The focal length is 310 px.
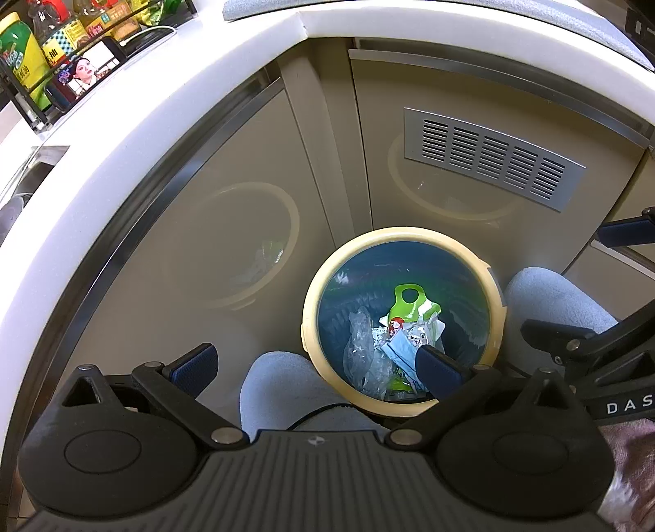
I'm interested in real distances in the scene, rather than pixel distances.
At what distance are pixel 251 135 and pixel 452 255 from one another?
0.333 meters

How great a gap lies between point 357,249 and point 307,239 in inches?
3.13

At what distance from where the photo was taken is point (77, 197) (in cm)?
14.2

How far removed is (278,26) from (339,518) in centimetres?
34.2

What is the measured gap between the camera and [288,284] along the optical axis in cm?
44.2

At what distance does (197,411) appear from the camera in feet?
0.225

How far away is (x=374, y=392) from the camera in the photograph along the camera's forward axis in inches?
20.28

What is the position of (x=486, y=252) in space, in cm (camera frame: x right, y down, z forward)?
(27.1, -3.5, 44.6)

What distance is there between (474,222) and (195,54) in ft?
1.385

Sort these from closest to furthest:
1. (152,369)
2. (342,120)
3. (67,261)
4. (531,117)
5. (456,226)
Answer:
(152,369)
(67,261)
(531,117)
(342,120)
(456,226)

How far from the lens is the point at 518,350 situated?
0.319m

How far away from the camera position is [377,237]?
467 mm

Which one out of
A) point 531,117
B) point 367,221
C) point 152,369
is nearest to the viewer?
point 152,369

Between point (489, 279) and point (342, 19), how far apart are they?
14.97 inches

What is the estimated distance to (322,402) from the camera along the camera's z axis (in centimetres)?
31.7

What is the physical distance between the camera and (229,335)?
34.9cm

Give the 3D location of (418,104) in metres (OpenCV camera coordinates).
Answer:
(0.112, -0.192, 0.297)

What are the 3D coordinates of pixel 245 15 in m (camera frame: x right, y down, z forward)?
(-0.090, -0.313, 0.263)

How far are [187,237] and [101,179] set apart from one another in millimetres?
103

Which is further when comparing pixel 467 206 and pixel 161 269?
pixel 467 206

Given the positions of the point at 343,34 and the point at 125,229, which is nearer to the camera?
the point at 125,229

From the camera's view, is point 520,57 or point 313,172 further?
point 313,172

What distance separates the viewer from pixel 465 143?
0.307 m
